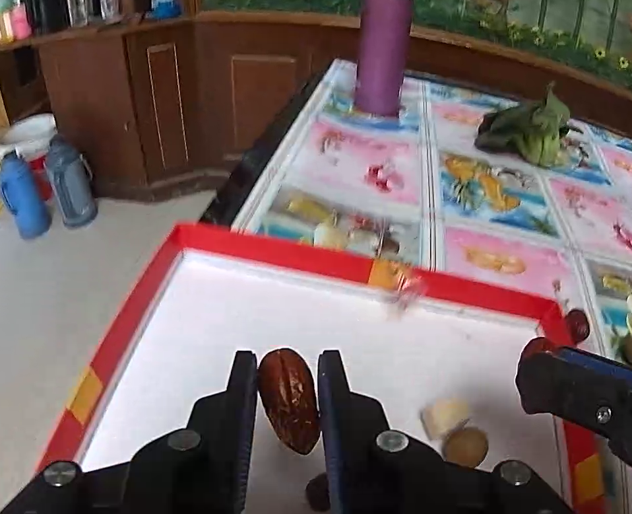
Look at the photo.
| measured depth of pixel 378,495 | 0.067 m |
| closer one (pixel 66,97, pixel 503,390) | pixel 503,390 |
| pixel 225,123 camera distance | 1.393 m |
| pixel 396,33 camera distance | 0.416 m |
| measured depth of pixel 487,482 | 0.068 m |
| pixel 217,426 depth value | 0.083 m |
